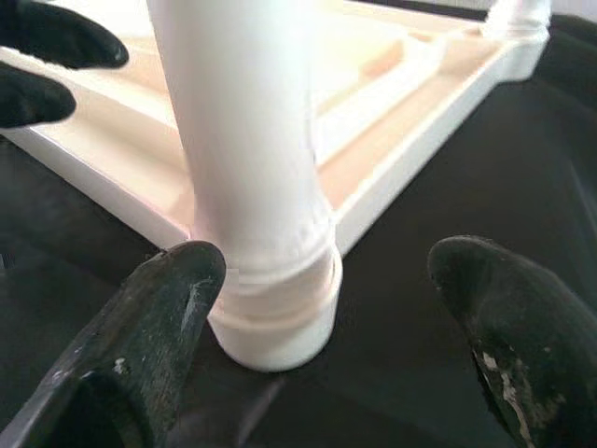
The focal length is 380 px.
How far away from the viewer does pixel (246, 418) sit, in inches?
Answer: Pixel (246, 418) sits about 5.4 in away.
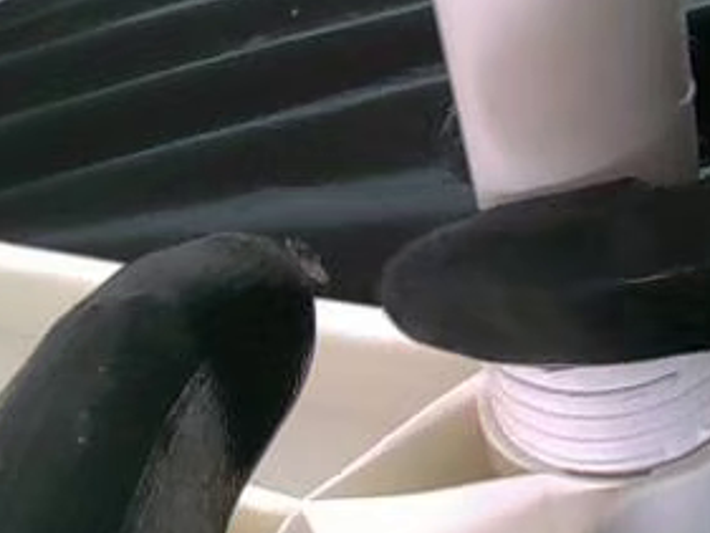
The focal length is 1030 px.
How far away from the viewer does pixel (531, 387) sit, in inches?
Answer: Pixel (531, 387) sits about 7.3 in away.
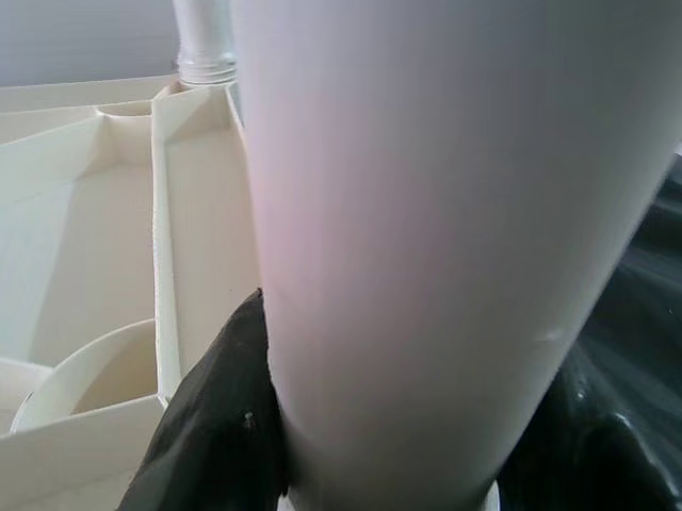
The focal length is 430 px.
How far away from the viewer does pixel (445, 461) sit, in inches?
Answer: Pixel (445, 461) sits about 2.3 in away.
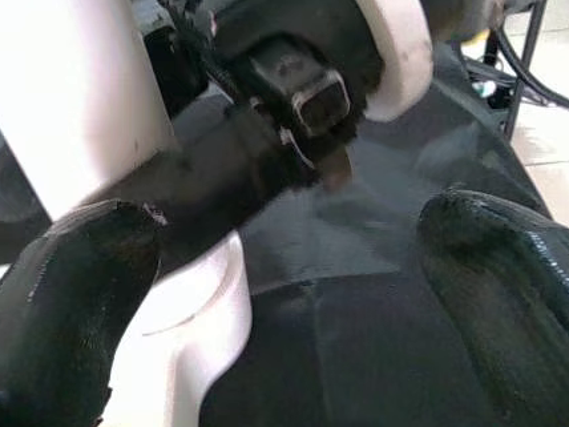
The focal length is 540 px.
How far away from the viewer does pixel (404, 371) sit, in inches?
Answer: Pixel (404, 371) sits about 9.4 in away.
